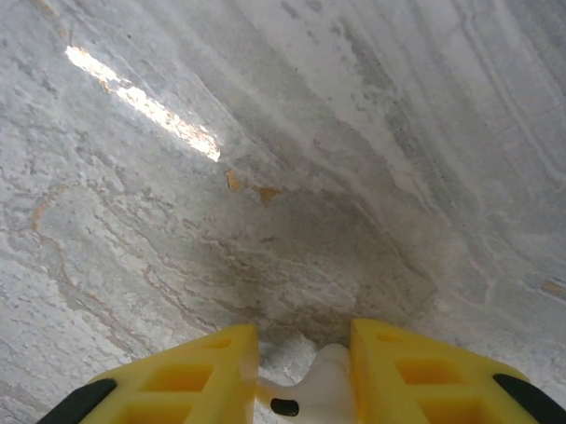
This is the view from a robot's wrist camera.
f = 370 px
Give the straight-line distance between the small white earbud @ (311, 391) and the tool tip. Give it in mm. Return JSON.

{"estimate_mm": 14}

